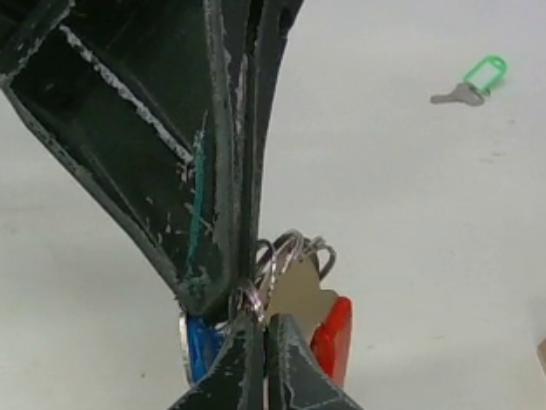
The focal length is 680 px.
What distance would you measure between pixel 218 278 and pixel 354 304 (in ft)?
0.828

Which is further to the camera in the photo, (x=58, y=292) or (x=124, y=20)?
(x=58, y=292)

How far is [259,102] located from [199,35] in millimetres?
21

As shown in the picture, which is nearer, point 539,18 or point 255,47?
point 255,47

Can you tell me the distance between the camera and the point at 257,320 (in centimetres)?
14.7

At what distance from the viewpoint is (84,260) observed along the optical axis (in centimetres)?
37.3

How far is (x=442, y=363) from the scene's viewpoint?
37.9 cm

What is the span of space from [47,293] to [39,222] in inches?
1.96

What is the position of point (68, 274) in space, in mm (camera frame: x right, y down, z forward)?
(-110, 38, 365)

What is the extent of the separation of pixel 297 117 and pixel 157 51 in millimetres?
335

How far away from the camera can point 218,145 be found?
15.7 centimetres

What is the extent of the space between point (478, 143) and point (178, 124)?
0.412 m

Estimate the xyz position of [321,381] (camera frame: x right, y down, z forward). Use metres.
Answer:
(0.007, 0.027, 0.101)

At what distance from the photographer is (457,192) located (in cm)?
48.6

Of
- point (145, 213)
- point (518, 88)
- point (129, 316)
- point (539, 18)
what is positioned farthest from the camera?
point (539, 18)

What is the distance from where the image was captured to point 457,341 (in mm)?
393

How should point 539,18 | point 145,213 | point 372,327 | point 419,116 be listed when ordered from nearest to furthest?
1. point 145,213
2. point 372,327
3. point 419,116
4. point 539,18

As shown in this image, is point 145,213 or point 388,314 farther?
point 388,314

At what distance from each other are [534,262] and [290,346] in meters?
0.377

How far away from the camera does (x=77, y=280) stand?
364 millimetres

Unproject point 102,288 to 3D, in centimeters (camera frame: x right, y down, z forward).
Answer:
(-9.2, 4.5, 36.3)

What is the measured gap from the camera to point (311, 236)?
1.387 feet

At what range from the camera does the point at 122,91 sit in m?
0.166
